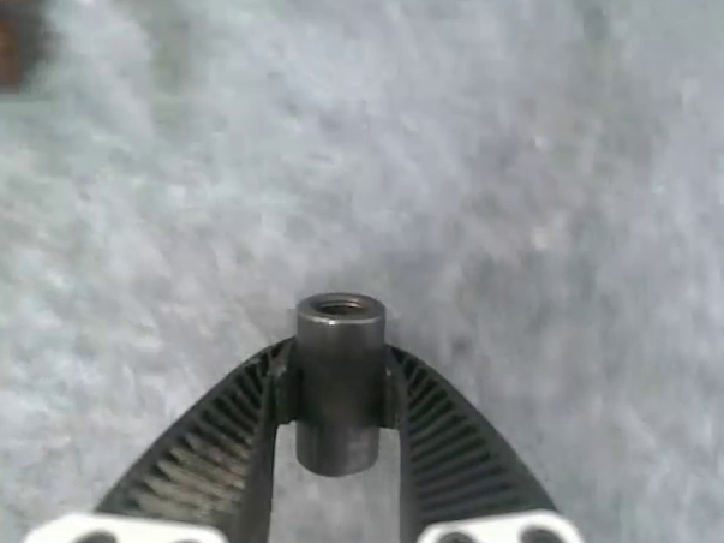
- Quick one: depth of the sleeve at (340, 391) (inches)?
- It's 4.4 inches away.
- distance camera the surface at (102, 84)
(in inches)
- Roughly 4.7 inches.
- I'd like to know the distance between the surface at (472, 292) and the sleeve at (340, 391). (in inches)
- Around 1.6 inches, point to point.
- What's the depth of the surface at (515, 141) in this frame (inches)?
- I'd estimate 5.0 inches.
